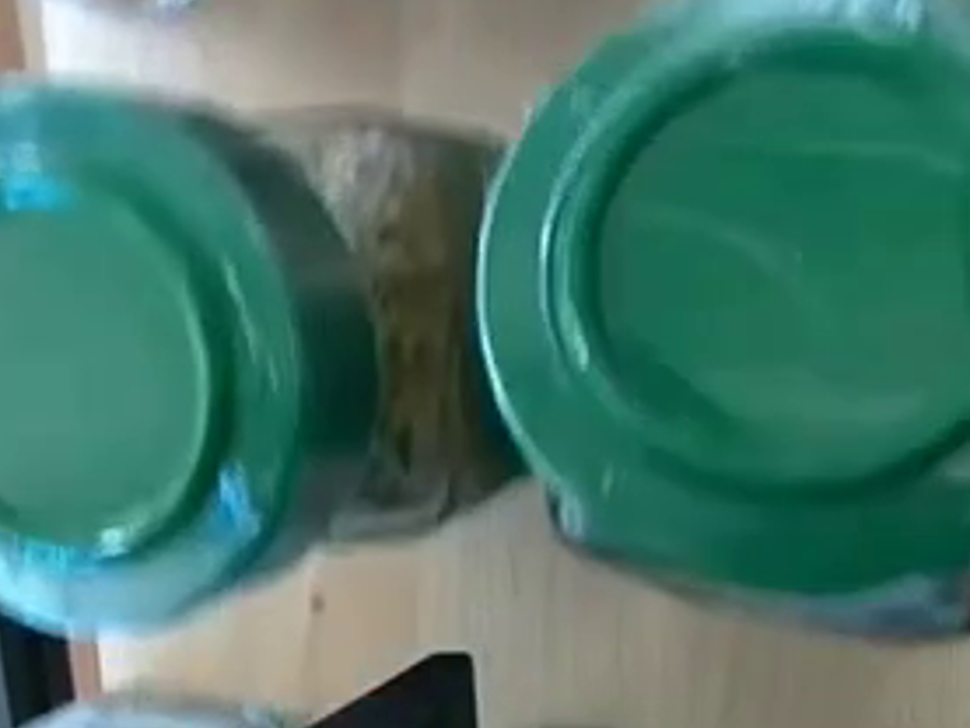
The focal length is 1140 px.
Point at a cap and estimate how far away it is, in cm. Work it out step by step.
Pixel: (110, 316)
Opposite edges: (110, 96), (110, 624)
Size in the image = 624 − 96 = 528 px
Actual size ≈ 4.2 cm
Distance = focal length × actual size / size in the image = 1140 × 4.2 / 528 = 9.1 cm
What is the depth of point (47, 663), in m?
0.28
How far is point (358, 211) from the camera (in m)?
0.10
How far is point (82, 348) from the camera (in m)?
0.09
